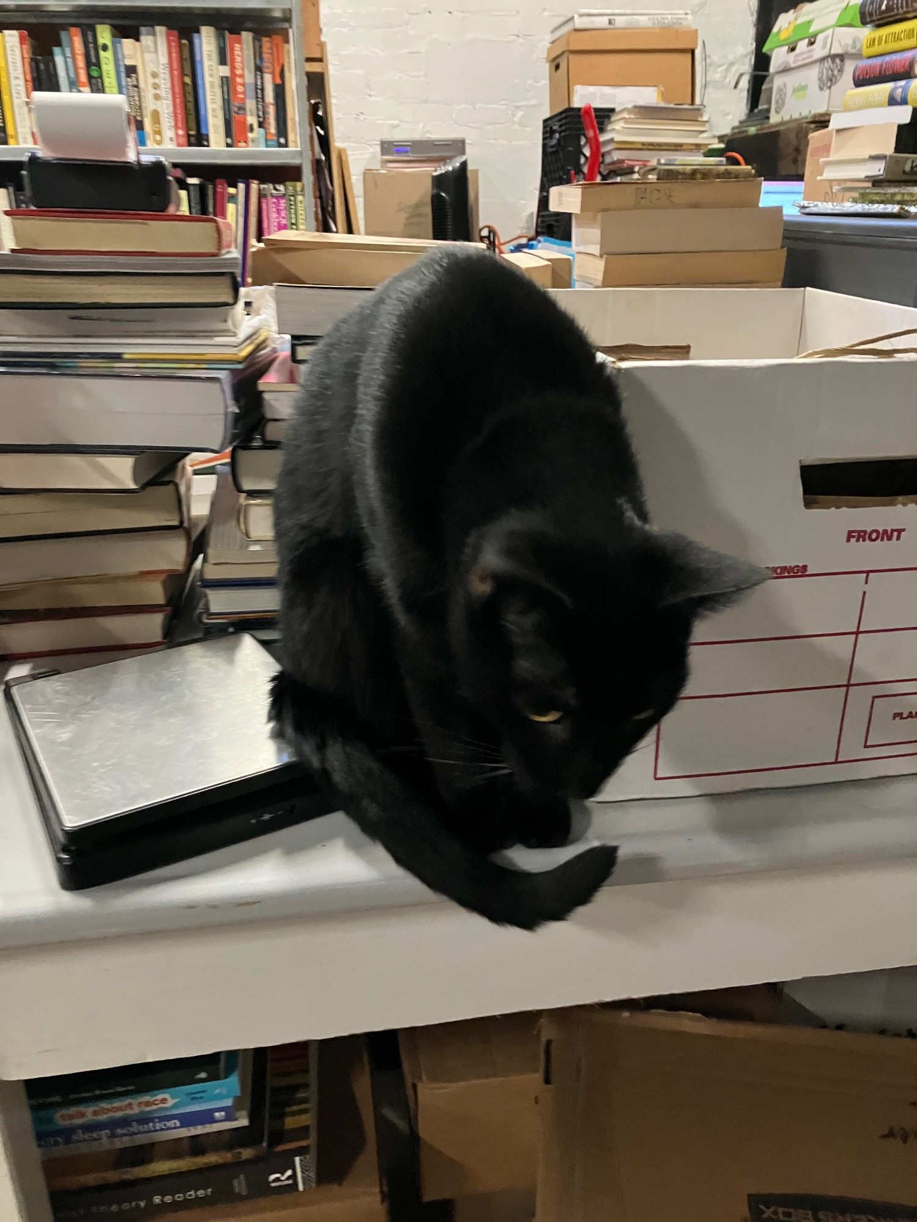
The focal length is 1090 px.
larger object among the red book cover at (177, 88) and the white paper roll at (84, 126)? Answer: The red book cover.
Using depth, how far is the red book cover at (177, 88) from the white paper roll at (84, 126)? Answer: 1.47 m.
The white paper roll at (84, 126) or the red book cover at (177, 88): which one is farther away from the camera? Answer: The red book cover.
